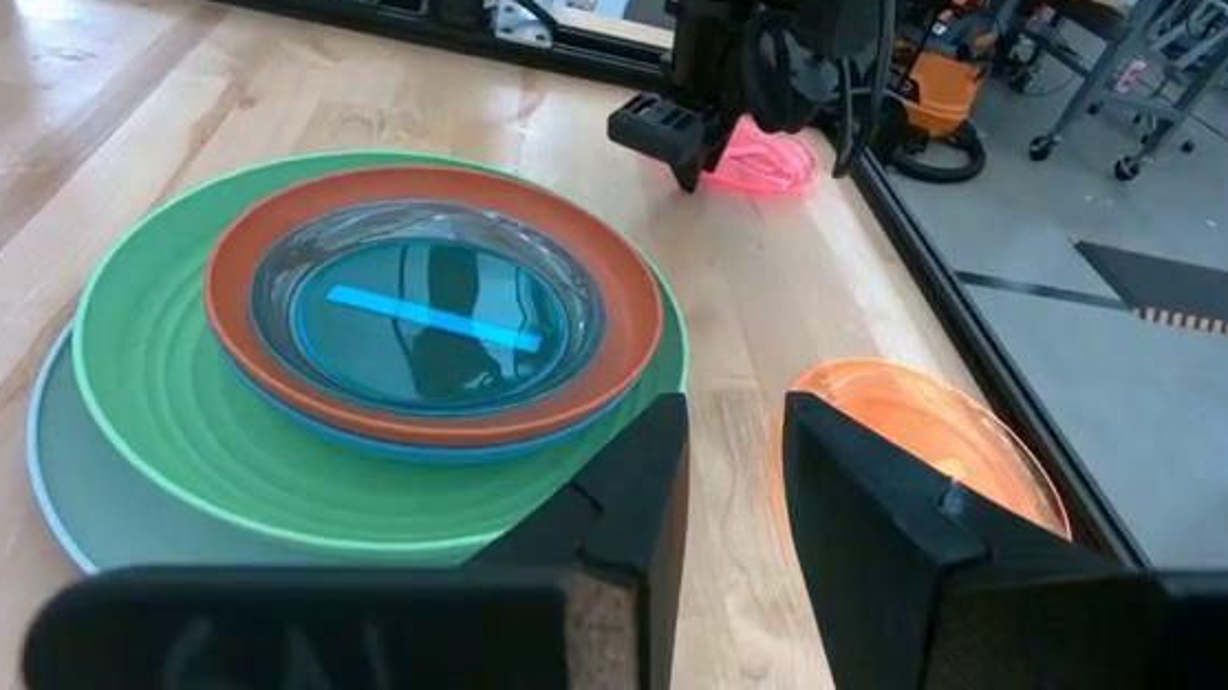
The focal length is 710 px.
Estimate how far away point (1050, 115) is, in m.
3.815
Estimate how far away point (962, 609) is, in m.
0.054
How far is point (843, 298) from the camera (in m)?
0.490
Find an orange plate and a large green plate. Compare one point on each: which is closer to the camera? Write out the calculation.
Orange plate: pixel (466, 186), depth ~ 38.7 cm
Large green plate: pixel (338, 501), depth ~ 26.4 cm
Depths: 26.4 < 38.7
Closer to the camera: large green plate
